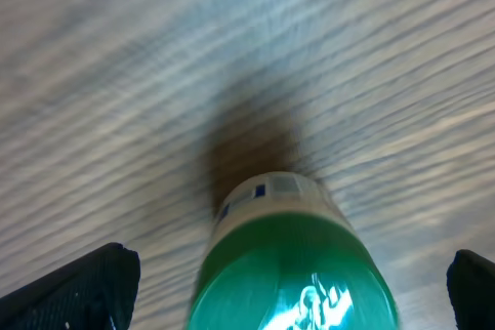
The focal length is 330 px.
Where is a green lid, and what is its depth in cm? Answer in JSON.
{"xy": [290, 275], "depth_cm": 9.2}
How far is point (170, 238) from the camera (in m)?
0.178
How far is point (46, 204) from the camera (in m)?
0.170
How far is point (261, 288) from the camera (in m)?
0.092
